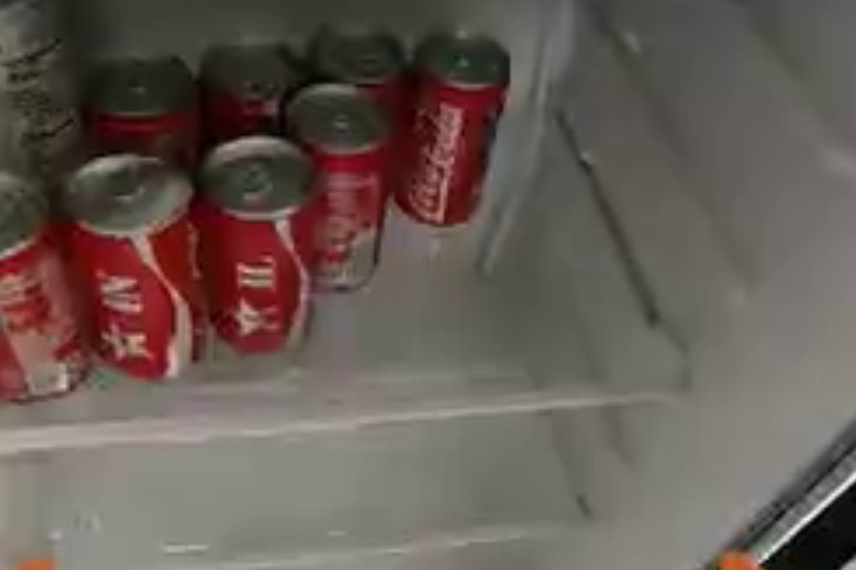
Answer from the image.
**Estimate the red cans near (134, 267)'s real width, not how big it looks in the image. Use cm. Answer 'n/a' if you can't see it.**
I'd estimate 5.1 centimeters.

